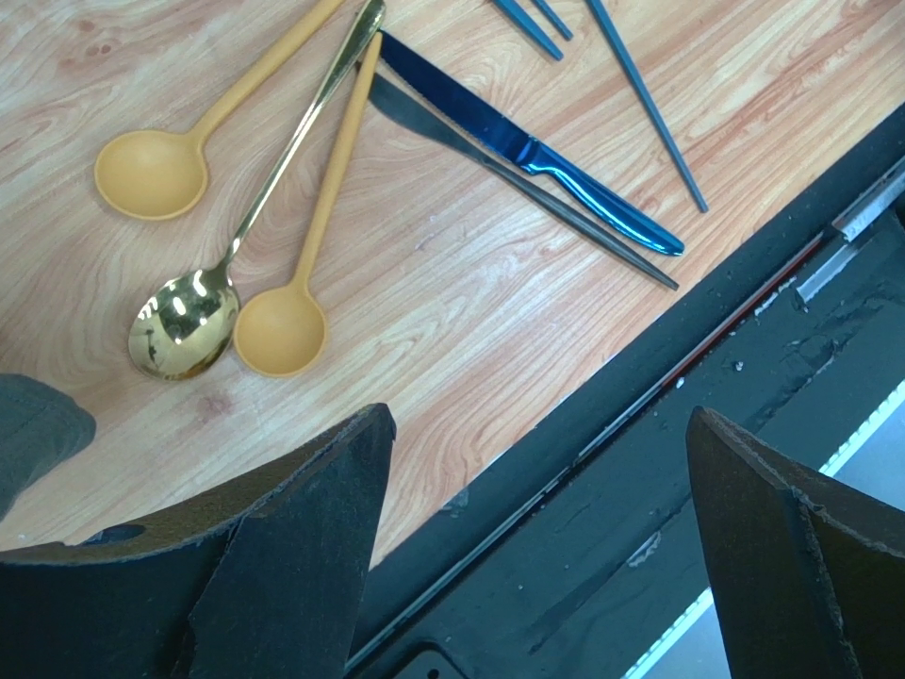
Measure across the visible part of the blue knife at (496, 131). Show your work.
True size ≈ 19.4 cm
Opposite edges: (381, 50), (671, 255)
Apparent size = √((671 − 381)² + (255 − 50)²) = 355 px
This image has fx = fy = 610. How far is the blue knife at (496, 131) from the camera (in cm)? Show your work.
Distance from the camera = focal length × true size ÷ apparent size = 610 × 19.4 ÷ 355 = 33.3 cm
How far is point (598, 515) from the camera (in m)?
0.363
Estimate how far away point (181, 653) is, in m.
0.063
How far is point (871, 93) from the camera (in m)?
0.418
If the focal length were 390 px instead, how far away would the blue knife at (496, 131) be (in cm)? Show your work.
Distance from the camera = focal length × true size ÷ apparent size = 390 × 19.4 ÷ 355 = 21.3 cm
